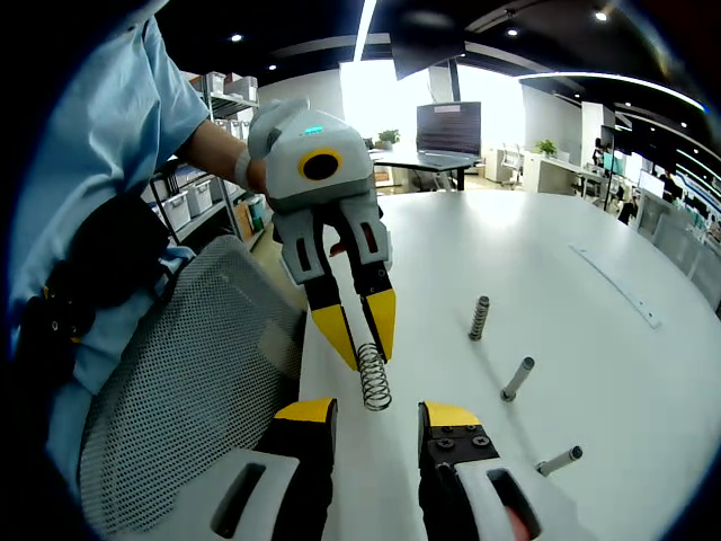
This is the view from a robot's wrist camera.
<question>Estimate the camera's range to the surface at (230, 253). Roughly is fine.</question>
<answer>254 mm</answer>
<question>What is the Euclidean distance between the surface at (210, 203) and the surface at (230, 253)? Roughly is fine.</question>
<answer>1937 mm</answer>
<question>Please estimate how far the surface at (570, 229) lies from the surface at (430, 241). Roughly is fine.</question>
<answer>441 mm</answer>
